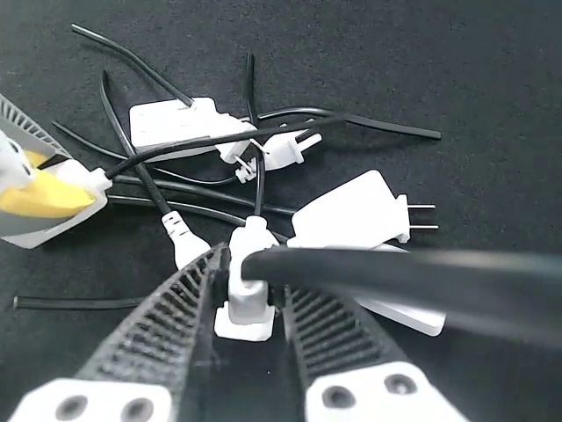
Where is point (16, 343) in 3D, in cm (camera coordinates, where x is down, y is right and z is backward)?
(6.7, -12.6, -19.4)

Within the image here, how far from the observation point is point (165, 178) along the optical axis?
0.230 meters

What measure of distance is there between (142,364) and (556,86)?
0.283 meters

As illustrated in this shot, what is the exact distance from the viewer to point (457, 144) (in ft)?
0.765

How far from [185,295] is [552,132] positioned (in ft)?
0.774

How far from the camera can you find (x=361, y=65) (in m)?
0.263

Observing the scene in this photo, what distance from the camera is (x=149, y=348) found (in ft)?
0.286

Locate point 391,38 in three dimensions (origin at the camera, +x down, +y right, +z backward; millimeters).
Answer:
(-113, 78, -273)

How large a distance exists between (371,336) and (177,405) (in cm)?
4.3

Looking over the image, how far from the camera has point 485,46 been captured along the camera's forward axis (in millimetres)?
266

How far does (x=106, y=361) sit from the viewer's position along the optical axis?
8.3 cm

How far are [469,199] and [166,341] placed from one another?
0.185m

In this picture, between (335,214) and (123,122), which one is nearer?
(335,214)

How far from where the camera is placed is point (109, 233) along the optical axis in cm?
21.7

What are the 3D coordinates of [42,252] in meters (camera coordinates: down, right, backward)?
(0.026, -0.125, -0.214)

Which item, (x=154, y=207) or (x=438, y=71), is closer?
(x=154, y=207)

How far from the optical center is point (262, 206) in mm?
217

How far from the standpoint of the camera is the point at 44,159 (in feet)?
0.623

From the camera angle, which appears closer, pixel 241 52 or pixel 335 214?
pixel 335 214

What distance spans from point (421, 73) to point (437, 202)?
0.093 m

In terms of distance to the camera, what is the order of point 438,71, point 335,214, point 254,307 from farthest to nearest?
point 438,71, point 335,214, point 254,307

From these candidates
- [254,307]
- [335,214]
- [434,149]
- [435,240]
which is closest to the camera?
[254,307]

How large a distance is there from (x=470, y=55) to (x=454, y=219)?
121 millimetres
